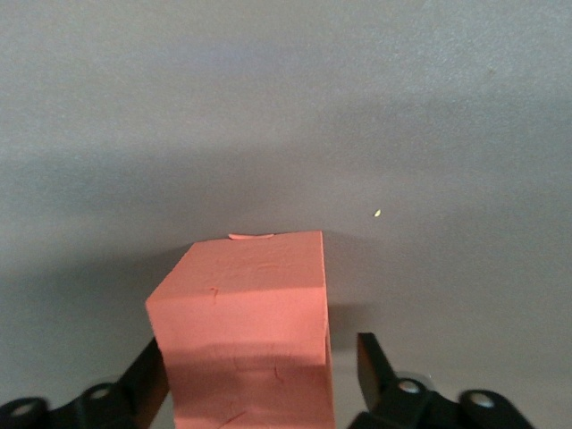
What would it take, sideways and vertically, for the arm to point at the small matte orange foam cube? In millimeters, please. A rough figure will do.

6 left / 34 up

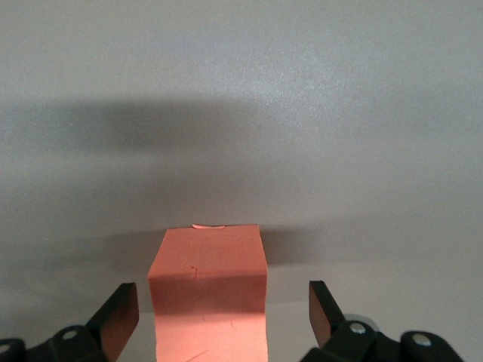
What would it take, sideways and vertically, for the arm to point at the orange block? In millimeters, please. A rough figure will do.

7 left / 18 up

